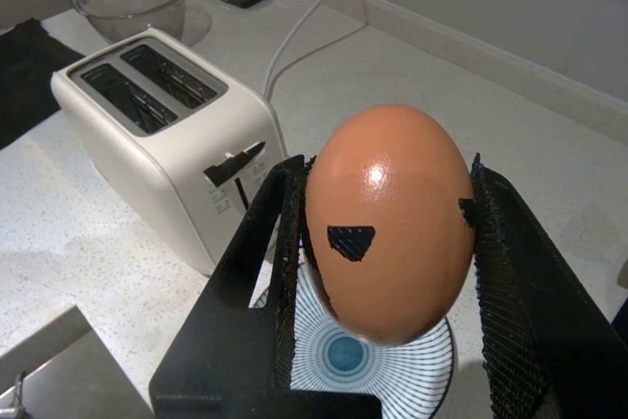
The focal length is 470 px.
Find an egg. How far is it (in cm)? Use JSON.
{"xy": [387, 182], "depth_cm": 9.5}
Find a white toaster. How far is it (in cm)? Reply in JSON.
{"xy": [177, 129], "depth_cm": 37.4}
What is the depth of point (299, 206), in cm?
10.7
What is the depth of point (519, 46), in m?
0.625
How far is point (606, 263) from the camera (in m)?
0.471
